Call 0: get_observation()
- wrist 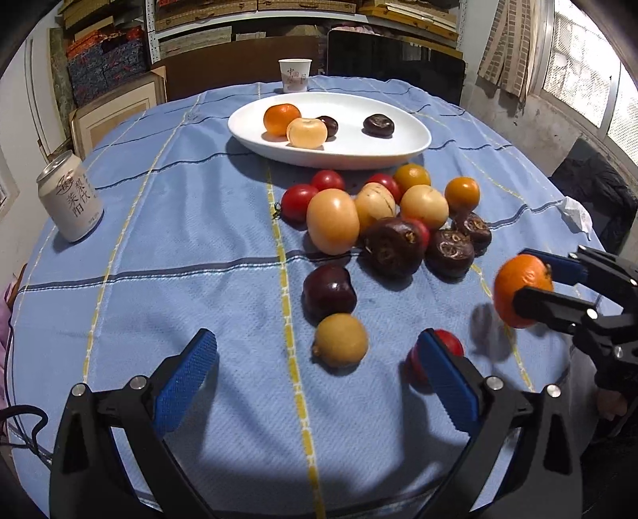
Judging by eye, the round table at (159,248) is 0.174 metres from the camera.
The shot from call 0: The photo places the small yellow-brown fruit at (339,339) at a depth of 0.116 metres.
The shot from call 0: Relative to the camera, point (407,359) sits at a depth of 0.129 metres.
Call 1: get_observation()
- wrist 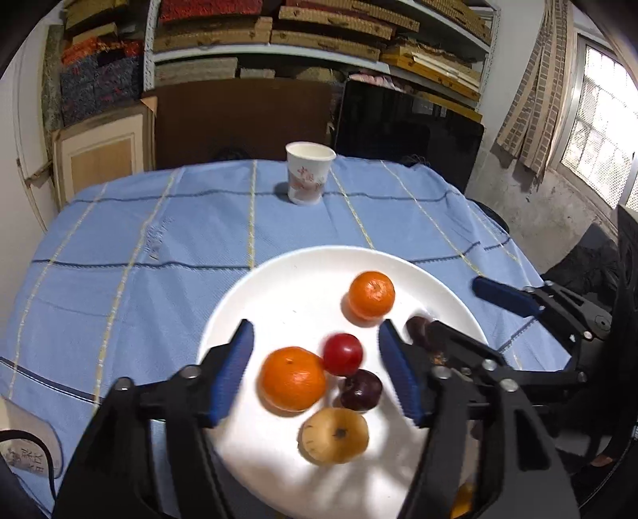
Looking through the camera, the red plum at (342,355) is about 0.148 metres away.
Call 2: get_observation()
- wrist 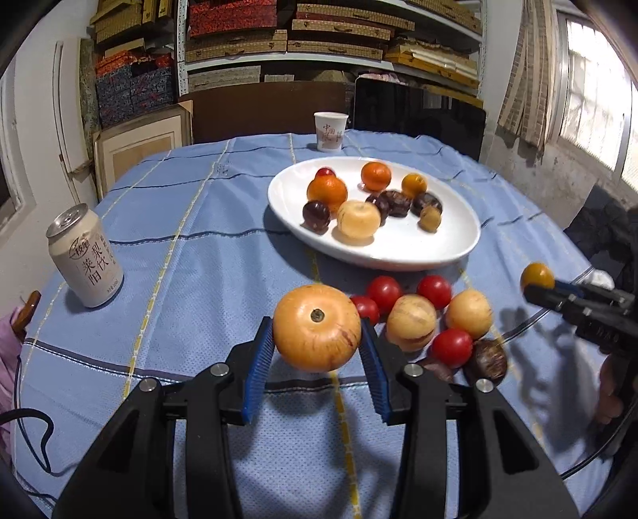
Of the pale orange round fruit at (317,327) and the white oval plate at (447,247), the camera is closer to the pale orange round fruit.
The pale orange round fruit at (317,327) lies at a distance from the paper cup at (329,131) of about 0.466 metres.
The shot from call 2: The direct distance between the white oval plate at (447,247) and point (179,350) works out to 0.278 metres.
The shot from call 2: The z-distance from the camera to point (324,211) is 0.237 metres.
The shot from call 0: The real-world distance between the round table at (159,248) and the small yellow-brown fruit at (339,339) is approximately 0.161 metres.
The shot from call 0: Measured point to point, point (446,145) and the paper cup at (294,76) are 0.347 metres apart.
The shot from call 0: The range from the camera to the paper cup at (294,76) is 0.414 metres.
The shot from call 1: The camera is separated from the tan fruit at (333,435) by 0.122 metres.
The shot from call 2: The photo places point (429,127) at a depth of 1.204 metres.
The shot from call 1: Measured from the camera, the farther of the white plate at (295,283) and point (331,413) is the white plate at (295,283).
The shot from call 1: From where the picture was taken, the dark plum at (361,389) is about 0.153 metres away.
